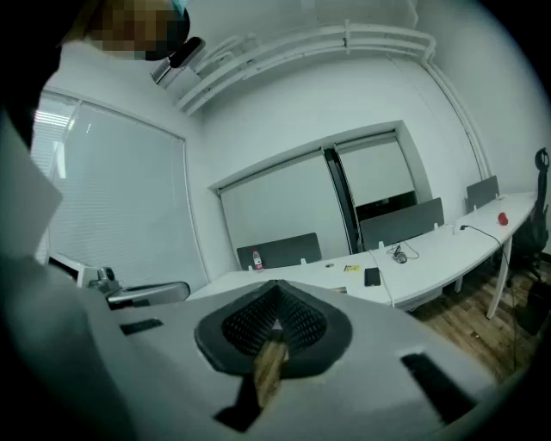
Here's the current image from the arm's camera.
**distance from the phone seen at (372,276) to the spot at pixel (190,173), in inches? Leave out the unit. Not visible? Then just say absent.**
72.8

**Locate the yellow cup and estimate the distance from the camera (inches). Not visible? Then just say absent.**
absent

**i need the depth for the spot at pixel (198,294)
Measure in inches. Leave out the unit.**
35.6

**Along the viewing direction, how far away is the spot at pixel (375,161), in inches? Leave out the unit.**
41.4

